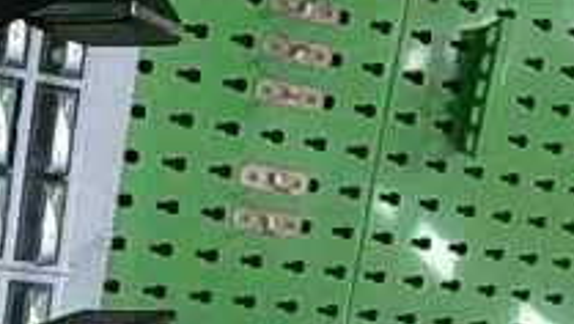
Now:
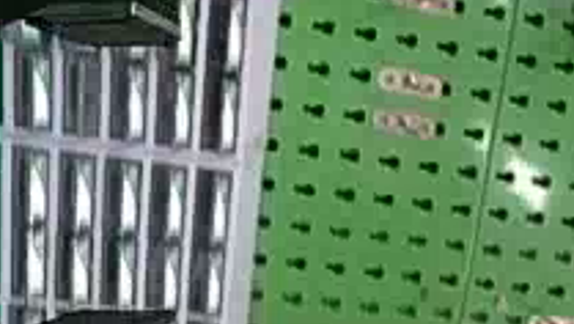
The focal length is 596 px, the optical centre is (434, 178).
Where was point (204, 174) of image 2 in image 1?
[17, 286]
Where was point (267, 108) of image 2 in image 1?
[114, 205]
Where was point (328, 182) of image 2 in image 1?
[181, 283]
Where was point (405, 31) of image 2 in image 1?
[270, 126]
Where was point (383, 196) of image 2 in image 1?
[243, 297]
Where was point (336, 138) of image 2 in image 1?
[192, 237]
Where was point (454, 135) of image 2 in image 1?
[321, 234]
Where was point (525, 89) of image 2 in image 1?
[396, 187]
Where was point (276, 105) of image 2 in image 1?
[124, 201]
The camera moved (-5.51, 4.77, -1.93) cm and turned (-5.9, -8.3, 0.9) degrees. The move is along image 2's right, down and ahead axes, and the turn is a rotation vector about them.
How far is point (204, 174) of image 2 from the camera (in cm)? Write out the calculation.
Same point in image 1: (17, 286)
Lens distortion: too large to triangulate
Estimated depth ~ 58.3 cm
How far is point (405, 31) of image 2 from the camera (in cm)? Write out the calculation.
Same point in image 1: (270, 126)
Lens distortion: small
Without the rotation = (270, 126) rotated by (5.9, 8.3, -0.9) degrees = (357, 68)
Shift in x = 357 - 405 = -48 px
Pixels from centre = 357 - 434 = -77 px
Depth = (focal length * move right - pixels from centre * move ahead) / shift = (596 * (-5.51) - (-77) * (-1.93)) / (-48) = (-3283.96 - 148.61) / (-48) = -3432.57 / (-48) = 71.5 cm
